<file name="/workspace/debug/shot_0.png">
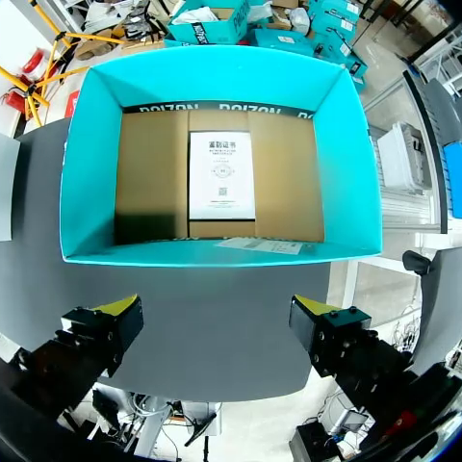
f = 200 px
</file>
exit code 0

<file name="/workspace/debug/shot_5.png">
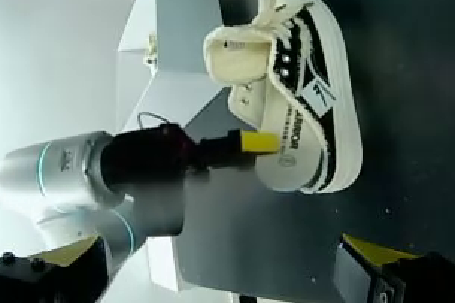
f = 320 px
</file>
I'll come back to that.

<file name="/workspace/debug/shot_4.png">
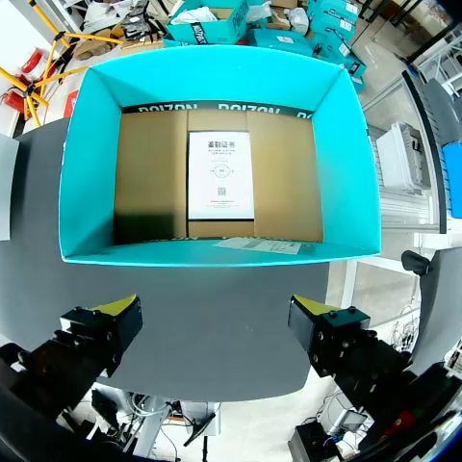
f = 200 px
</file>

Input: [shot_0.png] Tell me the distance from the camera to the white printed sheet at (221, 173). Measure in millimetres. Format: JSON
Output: {"answer_mm": 347}
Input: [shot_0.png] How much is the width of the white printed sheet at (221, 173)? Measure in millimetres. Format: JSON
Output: {"answer_mm": 112}
